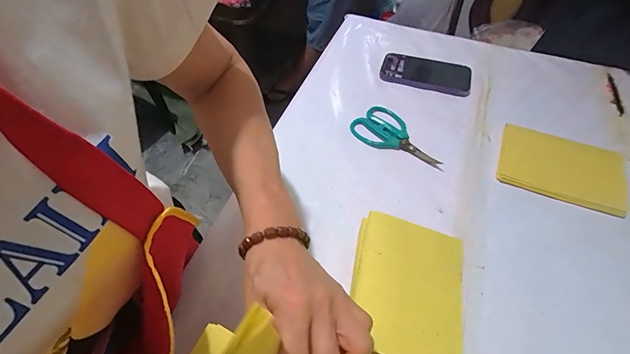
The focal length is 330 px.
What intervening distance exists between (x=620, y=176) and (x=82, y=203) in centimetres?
60.7

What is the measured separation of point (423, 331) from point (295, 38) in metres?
1.679

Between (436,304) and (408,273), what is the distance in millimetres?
40

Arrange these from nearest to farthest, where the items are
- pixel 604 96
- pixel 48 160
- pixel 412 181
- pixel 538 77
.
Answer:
pixel 48 160 < pixel 412 181 < pixel 604 96 < pixel 538 77

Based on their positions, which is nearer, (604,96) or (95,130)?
(95,130)

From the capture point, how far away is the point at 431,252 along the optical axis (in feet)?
1.240

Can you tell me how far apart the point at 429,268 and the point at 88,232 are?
1.043 ft

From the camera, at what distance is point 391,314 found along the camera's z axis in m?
0.328

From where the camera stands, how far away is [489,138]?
0.553 meters

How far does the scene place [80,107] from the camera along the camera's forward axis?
0.530 feet

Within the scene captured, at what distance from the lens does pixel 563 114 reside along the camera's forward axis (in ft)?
2.227

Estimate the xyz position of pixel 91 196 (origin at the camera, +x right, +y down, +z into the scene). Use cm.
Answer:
(-11.1, 1.0, 16.6)

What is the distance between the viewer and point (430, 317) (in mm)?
328

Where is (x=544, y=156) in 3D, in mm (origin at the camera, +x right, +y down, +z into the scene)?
(343, -30, 500)

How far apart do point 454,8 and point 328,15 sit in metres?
0.593

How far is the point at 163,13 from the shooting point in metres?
0.220

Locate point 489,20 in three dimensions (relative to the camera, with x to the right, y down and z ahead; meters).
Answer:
(0.620, -0.558, 1.190)

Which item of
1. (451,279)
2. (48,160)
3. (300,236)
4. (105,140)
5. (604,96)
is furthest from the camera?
(604,96)

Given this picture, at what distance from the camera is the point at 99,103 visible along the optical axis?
168 mm

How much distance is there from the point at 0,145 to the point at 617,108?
2.703 ft

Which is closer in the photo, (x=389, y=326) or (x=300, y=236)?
(x=300, y=236)

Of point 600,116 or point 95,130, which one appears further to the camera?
point 600,116

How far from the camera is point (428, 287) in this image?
0.350m
